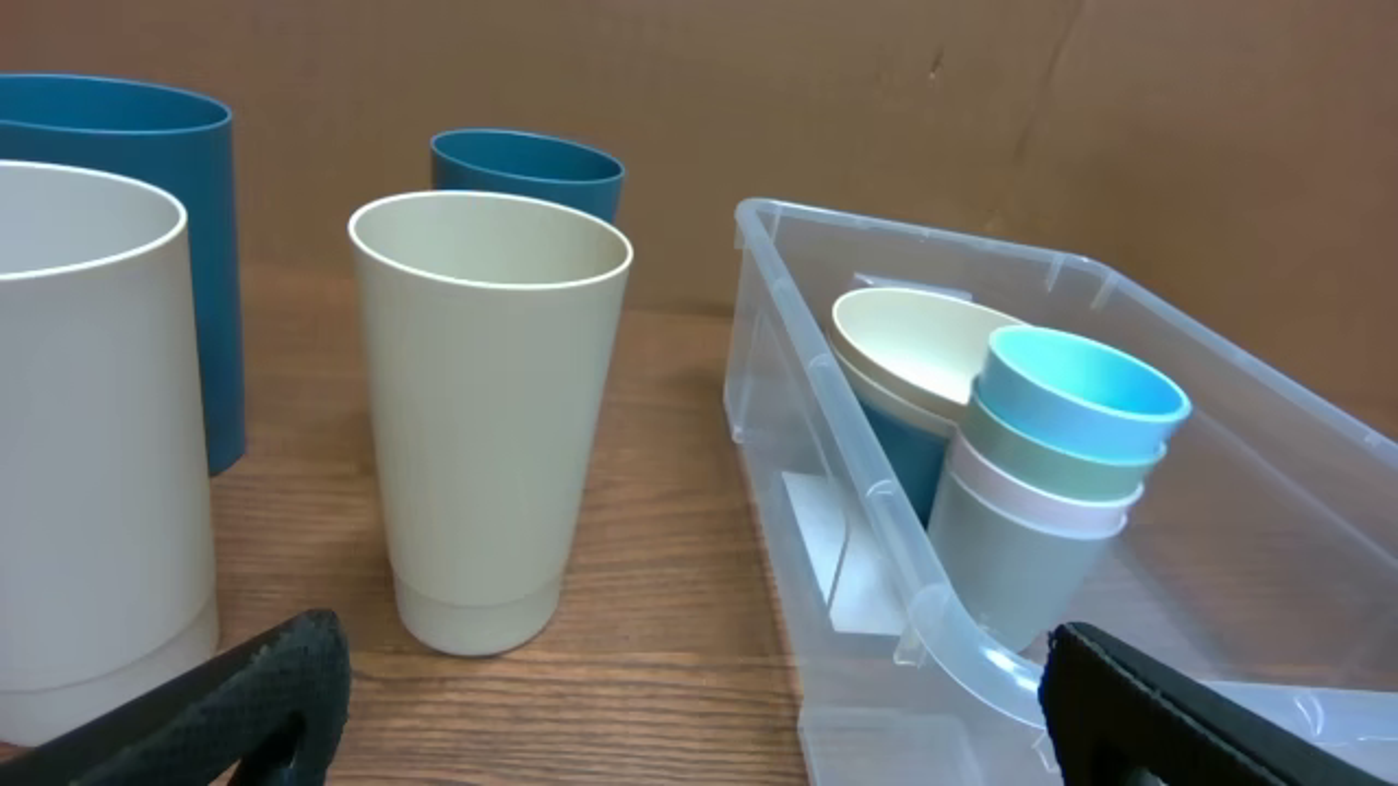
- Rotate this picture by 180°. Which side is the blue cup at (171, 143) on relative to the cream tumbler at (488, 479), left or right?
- right
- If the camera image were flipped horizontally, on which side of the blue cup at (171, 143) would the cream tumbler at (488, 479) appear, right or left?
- left
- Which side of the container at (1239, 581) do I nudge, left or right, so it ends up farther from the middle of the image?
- left
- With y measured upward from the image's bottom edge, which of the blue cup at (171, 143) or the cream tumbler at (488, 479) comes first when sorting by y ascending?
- the cream tumbler
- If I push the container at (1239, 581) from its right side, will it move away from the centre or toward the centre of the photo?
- toward the centre
